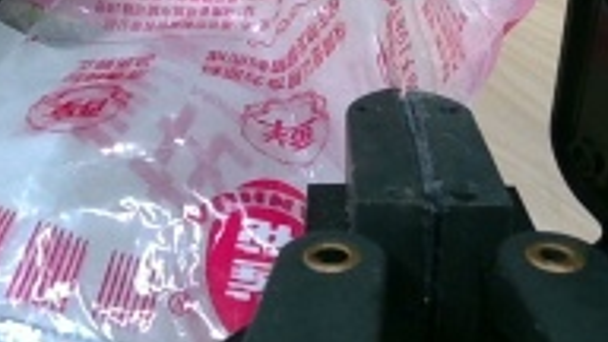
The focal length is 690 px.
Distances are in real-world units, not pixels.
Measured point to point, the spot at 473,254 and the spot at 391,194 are 12 millimetres apart.
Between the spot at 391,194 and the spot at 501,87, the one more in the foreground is the spot at 391,194.
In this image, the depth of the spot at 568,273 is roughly 71 millimetres.
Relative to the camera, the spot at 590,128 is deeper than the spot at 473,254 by 85 millimetres.
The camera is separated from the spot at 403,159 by 92 millimetres.
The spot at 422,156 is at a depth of 93 millimetres.
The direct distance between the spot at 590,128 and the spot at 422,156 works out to 92 millimetres.
